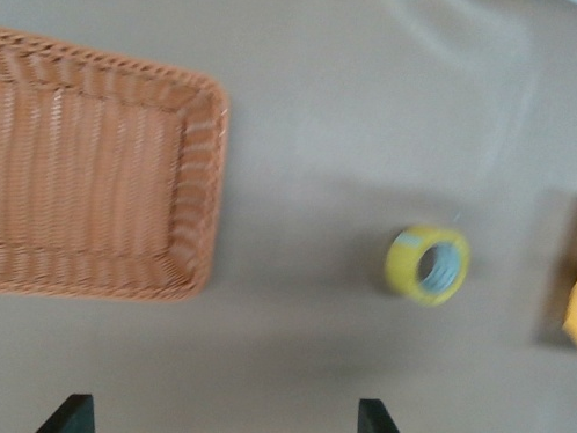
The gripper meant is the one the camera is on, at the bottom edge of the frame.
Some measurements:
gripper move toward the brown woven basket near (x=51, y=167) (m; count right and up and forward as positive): (-0.21, +0.13, +0.34)
